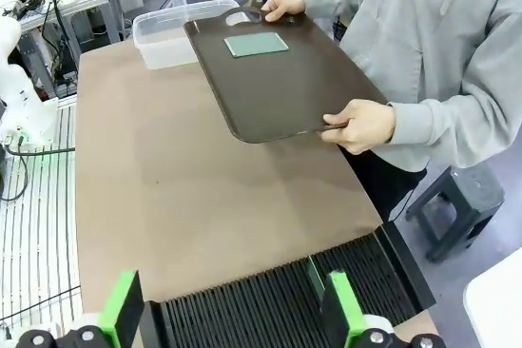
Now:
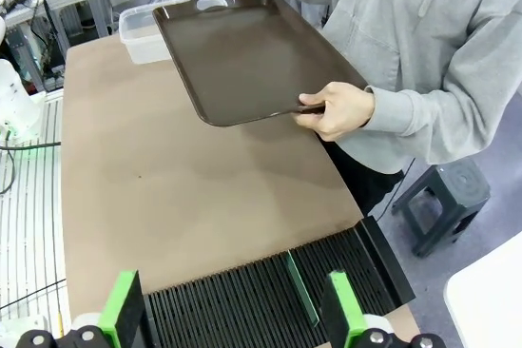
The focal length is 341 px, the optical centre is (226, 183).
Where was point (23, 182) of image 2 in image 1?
[36, 188]
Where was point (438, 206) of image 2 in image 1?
[452, 211]
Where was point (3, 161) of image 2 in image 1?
[15, 166]
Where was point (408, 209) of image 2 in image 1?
[422, 215]
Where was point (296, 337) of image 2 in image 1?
[317, 344]
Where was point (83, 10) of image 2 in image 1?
[94, 17]
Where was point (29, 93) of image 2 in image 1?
[42, 99]
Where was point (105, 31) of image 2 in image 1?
[116, 37]
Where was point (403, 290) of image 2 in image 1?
[423, 295]
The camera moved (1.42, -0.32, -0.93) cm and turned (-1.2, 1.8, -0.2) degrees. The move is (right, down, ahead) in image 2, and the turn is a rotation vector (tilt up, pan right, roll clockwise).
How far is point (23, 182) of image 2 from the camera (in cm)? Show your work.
Match in image 1: (36, 188)
Lens distortion: too large to triangulate
Estimated depth ≈ 88.6 cm
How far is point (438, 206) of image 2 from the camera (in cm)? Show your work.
Match in image 1: (452, 211)
Lens distortion: too large to triangulate
Estimated depth ≈ 160.6 cm
